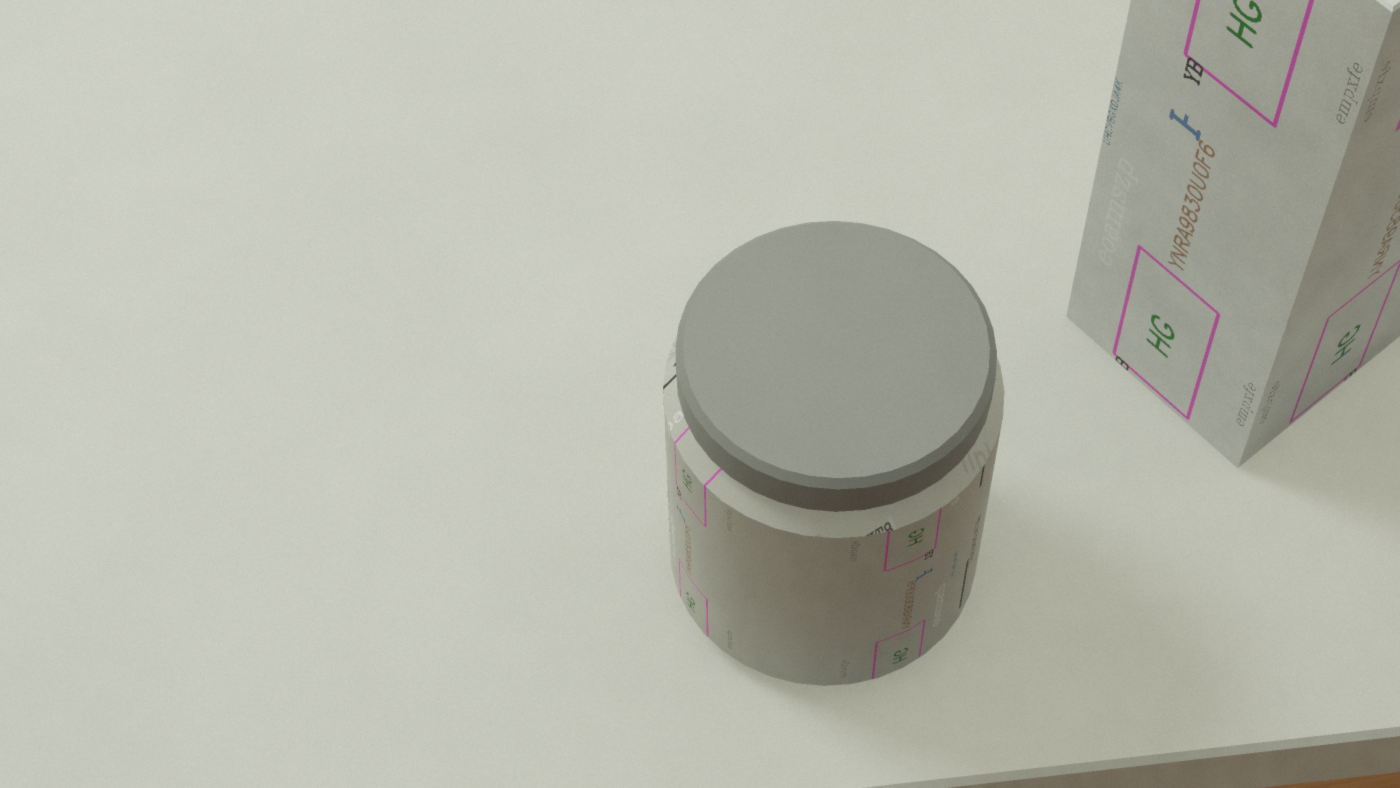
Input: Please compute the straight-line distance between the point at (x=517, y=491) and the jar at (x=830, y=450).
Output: 15 centimetres
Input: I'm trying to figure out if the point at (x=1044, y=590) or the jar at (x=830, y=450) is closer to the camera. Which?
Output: the jar at (x=830, y=450)
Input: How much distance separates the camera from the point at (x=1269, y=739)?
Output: 68 centimetres
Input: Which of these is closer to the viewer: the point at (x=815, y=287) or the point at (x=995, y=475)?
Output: the point at (x=815, y=287)
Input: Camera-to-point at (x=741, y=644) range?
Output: 68 centimetres
